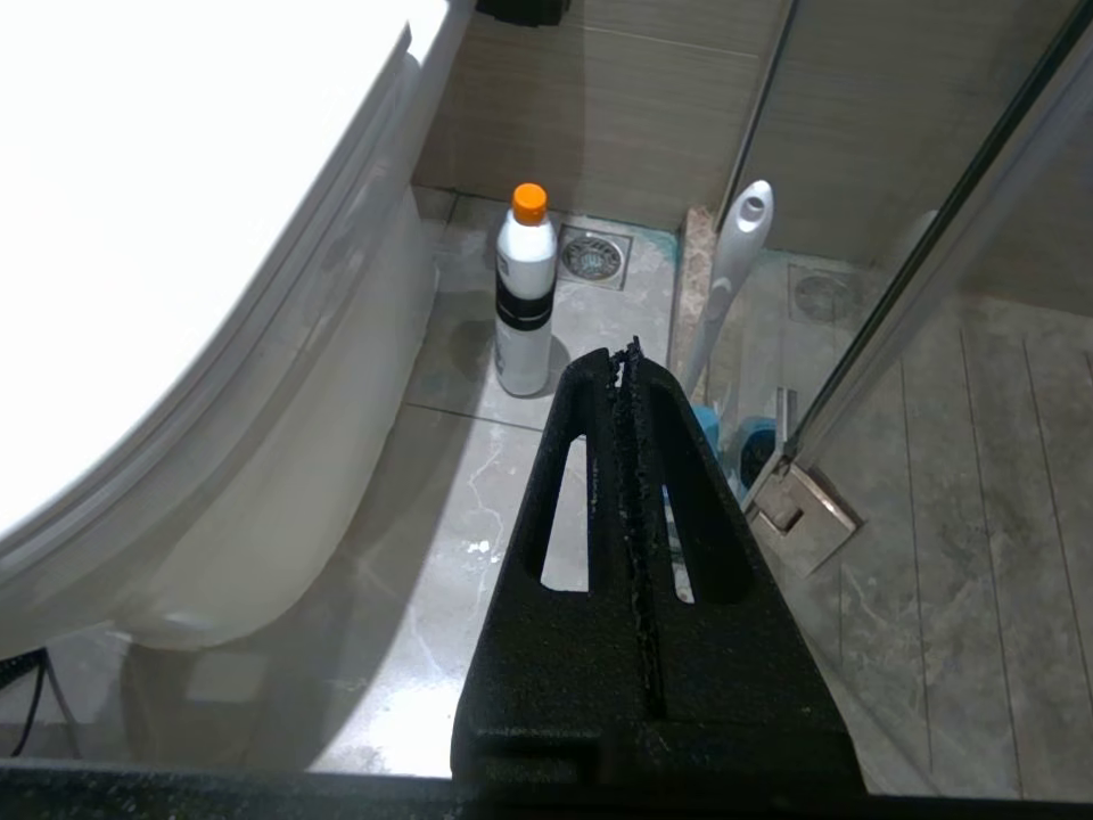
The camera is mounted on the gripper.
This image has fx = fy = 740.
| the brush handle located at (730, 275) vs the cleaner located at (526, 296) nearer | The brush handle. |
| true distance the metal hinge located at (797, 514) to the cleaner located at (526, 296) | 13.6 inches. |
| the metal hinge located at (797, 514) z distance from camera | 18.7 inches. |
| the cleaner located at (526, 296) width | 2.3 inches. |
